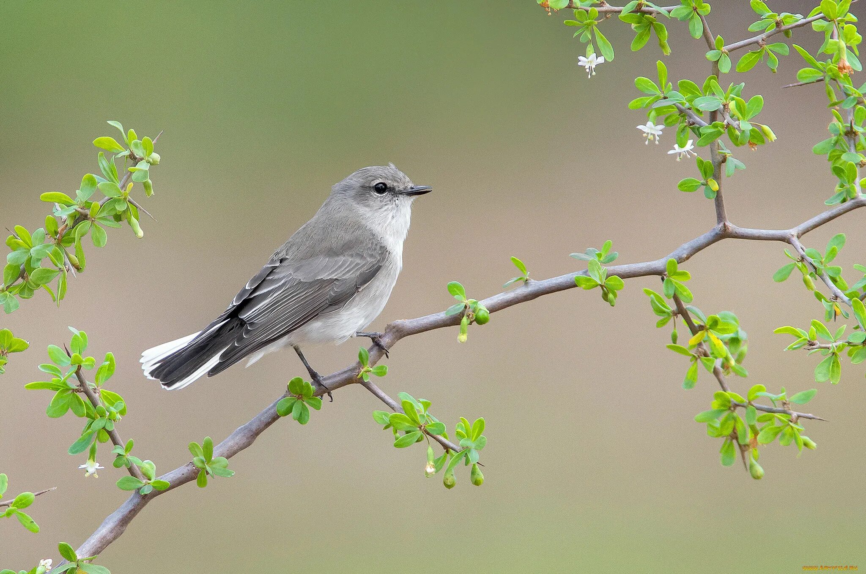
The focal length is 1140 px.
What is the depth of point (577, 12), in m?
0.317
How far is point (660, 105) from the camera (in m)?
0.304
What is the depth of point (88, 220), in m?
0.293
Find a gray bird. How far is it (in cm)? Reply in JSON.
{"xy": [308, 283], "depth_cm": 43.4}
